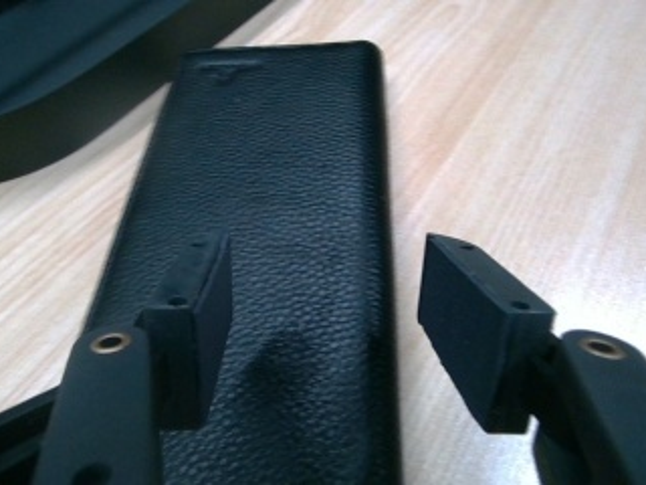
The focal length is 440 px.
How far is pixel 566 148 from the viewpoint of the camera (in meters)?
0.185

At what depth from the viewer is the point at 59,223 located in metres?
0.167

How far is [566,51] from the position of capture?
22.1cm

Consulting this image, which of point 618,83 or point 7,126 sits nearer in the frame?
point 7,126

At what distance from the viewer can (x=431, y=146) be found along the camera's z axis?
0.613ft

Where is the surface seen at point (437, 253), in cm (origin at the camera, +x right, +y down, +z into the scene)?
(2.4, 0.2, 9.5)

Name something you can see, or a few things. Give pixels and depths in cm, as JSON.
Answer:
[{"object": "black leather case", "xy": [259, 253], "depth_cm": 13.8}]

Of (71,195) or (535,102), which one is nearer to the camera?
(71,195)

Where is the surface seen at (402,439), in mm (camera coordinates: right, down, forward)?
(22, 55, 124)

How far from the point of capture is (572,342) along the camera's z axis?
0.069 meters

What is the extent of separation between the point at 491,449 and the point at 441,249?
2.57 inches

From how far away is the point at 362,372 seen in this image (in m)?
0.117

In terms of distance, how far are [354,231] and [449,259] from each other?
0.055 meters

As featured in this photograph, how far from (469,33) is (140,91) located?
0.169m

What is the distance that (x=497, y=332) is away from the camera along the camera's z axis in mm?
74

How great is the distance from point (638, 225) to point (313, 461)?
0.140m

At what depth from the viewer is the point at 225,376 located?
0.117 meters

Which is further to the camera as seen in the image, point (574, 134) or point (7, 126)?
point (574, 134)
